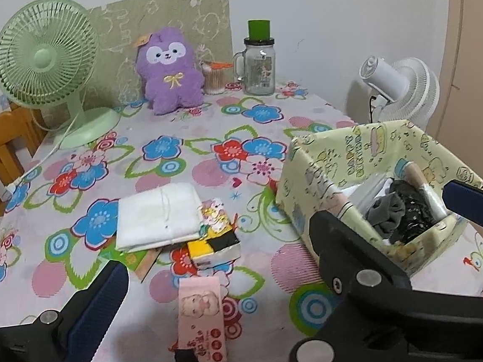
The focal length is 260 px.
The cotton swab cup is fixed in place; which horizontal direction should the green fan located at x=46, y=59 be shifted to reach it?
right

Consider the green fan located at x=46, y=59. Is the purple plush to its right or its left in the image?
right

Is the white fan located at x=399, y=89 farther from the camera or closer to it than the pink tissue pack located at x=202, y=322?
farther

